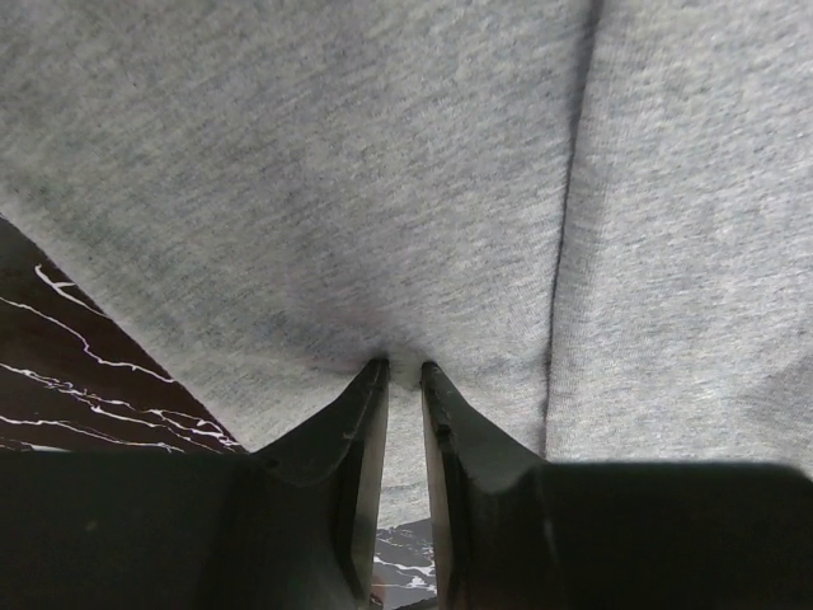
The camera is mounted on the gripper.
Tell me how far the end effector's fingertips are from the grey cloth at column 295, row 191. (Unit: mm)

67

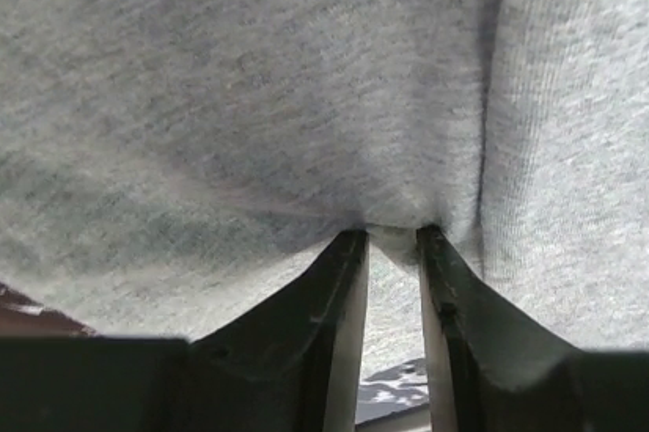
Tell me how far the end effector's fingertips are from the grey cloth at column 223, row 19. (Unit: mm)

67

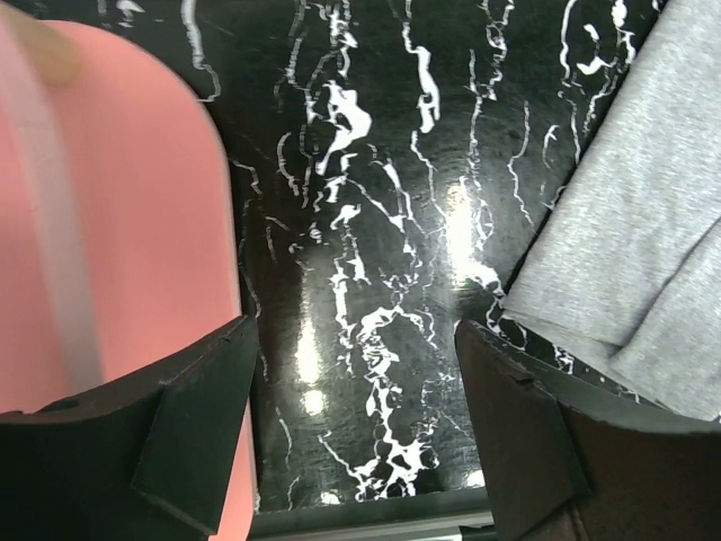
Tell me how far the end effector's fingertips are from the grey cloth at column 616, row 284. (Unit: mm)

245

